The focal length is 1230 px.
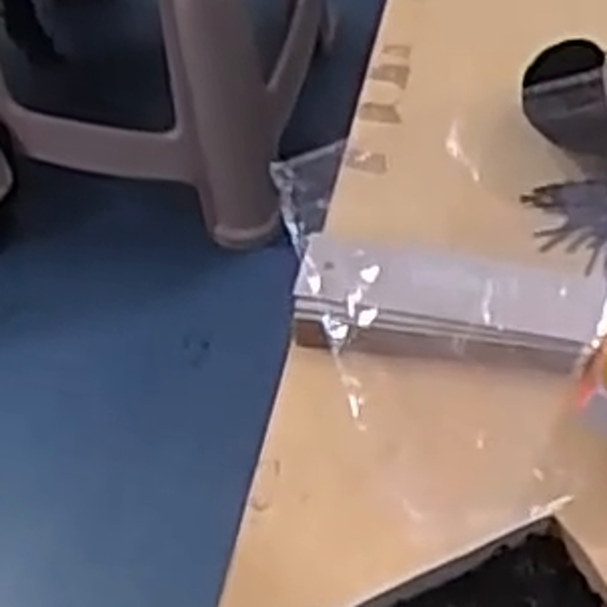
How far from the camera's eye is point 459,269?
19.72 inches

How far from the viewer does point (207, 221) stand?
56.71 inches

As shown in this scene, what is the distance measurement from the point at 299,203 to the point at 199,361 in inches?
33.00

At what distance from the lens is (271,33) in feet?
5.398

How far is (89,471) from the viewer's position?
1.311 m

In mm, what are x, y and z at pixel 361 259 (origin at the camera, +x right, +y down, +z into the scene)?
(24, -18, 503)

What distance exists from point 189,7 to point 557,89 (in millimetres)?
815

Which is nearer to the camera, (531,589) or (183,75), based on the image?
(531,589)

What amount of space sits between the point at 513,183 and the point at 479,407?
0.118 metres

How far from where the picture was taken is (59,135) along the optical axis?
1.401 m

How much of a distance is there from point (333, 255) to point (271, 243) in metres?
0.947

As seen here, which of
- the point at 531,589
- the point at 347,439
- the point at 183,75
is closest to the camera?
the point at 531,589

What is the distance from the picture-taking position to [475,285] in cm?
49.6

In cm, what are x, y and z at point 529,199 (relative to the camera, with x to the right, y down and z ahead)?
(10.1, -4.6, 54.5)

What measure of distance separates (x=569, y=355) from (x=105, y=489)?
0.889 meters

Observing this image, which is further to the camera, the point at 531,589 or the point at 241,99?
the point at 241,99

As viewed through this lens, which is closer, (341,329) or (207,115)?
(341,329)

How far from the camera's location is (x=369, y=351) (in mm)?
498

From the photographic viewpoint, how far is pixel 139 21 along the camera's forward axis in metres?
1.804

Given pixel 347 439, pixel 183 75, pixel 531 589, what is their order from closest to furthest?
pixel 531 589
pixel 347 439
pixel 183 75

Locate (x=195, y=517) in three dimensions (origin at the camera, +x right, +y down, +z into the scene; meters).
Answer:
(-0.108, 0.214, 1.229)

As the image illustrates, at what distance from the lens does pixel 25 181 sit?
4.789 ft
